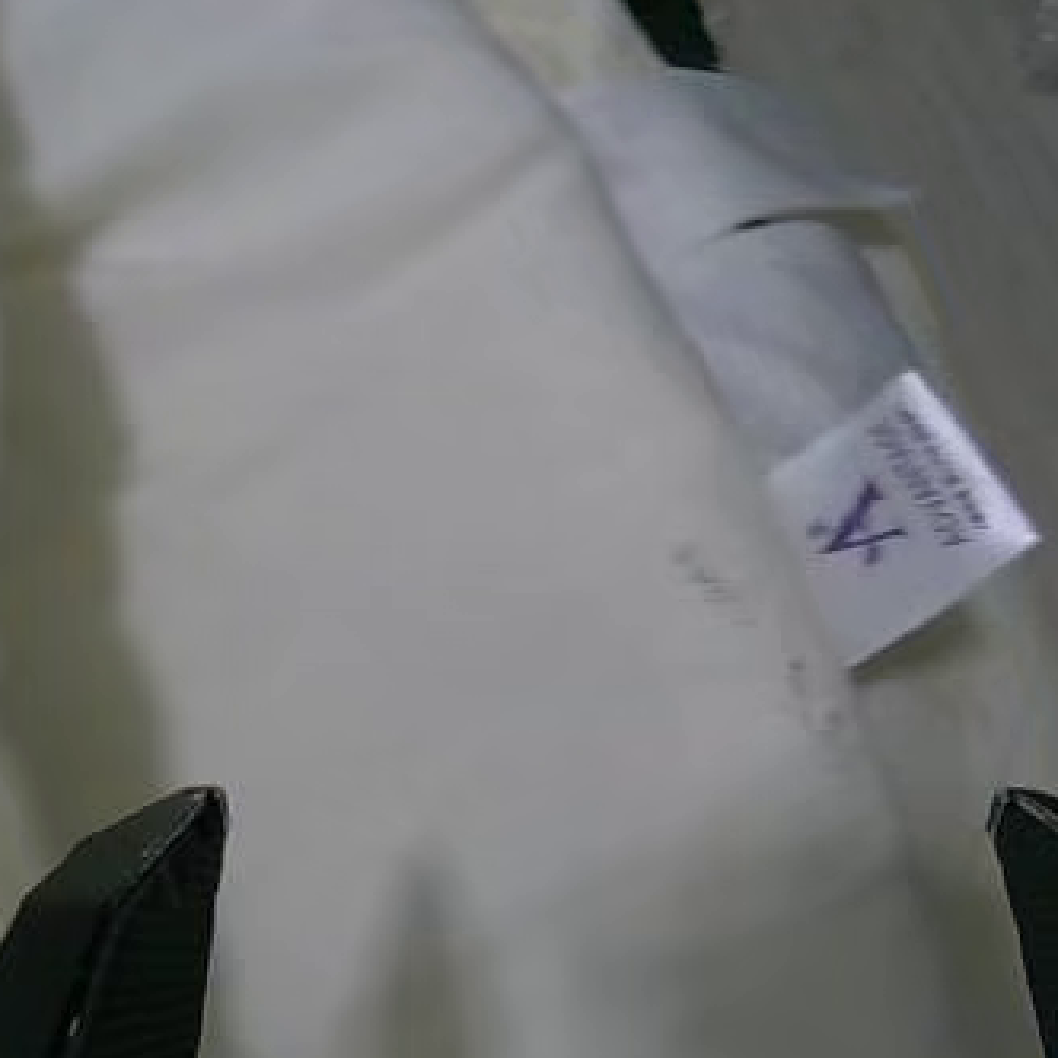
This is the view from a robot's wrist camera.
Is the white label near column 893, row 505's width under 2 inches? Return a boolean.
True
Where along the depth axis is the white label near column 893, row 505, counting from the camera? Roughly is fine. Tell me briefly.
9 inches or so.
